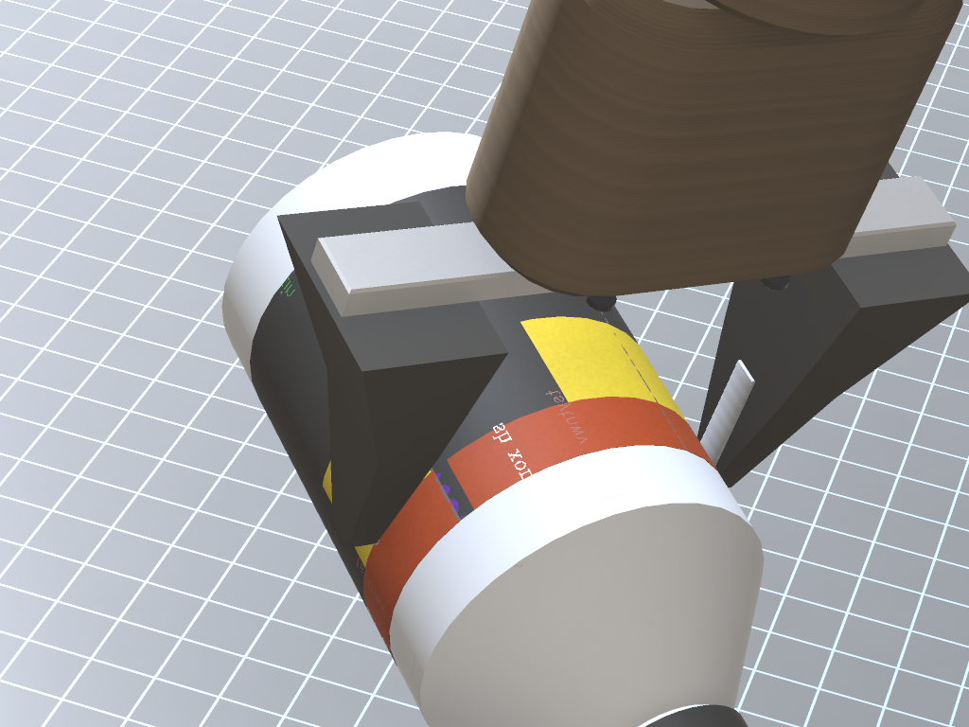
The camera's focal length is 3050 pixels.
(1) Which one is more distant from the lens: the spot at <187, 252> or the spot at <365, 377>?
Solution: That would be the spot at <187, 252>.
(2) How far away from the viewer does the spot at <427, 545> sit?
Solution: Close to 526 mm.
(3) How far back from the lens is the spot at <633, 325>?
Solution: I'd estimate 1092 mm.
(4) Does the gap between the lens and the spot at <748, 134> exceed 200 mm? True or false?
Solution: true
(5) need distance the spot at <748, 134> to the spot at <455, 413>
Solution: About 69 mm apart.
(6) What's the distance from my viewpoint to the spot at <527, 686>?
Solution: 518 mm.
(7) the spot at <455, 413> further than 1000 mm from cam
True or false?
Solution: false
